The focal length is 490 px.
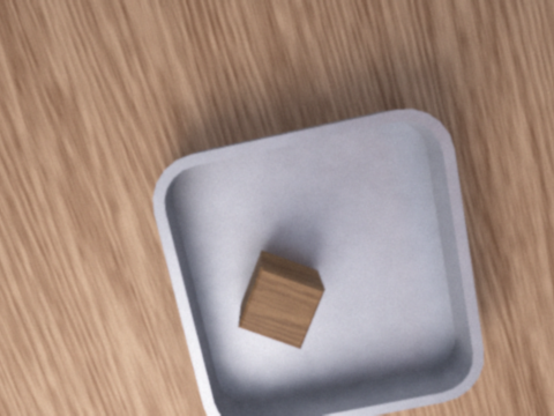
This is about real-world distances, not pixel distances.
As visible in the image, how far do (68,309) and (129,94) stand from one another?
11.8cm

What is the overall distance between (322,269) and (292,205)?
0.04 metres

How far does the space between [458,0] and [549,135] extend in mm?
80

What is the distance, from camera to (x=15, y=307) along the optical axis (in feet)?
0.83

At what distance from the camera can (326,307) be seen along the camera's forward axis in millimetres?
257

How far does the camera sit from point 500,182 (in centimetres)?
25.1

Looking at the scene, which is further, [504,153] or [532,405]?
[532,405]

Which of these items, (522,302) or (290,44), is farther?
(522,302)

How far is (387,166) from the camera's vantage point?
245 mm

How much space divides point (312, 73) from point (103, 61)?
0.334 ft

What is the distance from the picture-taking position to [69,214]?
0.809ft

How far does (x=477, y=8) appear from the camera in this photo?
23.6 centimetres

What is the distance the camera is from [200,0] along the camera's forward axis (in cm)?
23.1

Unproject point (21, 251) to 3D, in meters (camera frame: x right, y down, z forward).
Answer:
(-0.133, 0.023, 0.249)

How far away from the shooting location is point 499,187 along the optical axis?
0.25 meters

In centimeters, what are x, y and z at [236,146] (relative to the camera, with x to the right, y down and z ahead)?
(-1.8, -2.8, 21.8)

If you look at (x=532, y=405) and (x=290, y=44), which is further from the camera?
(x=532, y=405)
